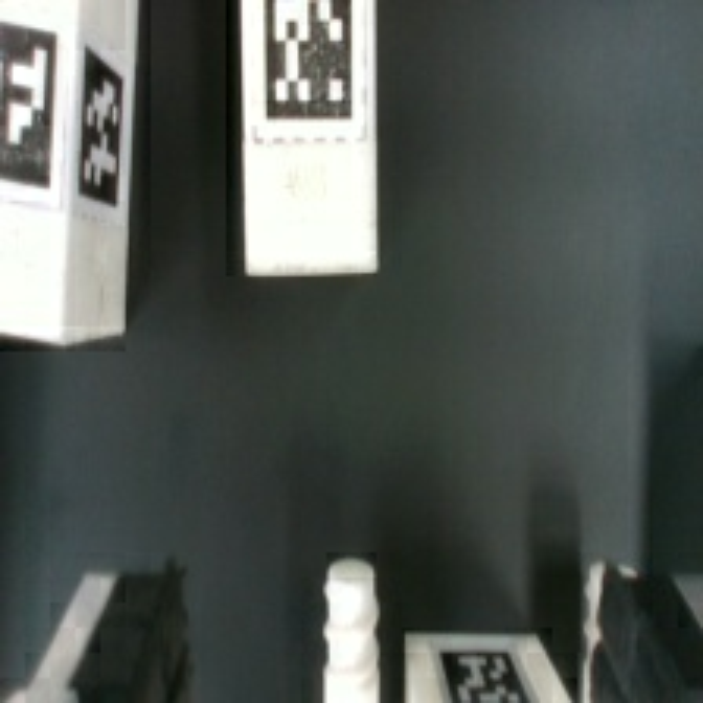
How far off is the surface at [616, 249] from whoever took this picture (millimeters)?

About 146 millimeters.

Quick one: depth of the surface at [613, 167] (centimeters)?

Looks like 14.5 centimeters.

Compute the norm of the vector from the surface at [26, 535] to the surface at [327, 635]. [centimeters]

The distance is about 9.1 centimeters.

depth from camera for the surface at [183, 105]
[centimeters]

Estimated at 14.3 centimeters.

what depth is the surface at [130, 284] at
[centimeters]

14.4 centimeters from the camera.

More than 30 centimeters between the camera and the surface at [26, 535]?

no

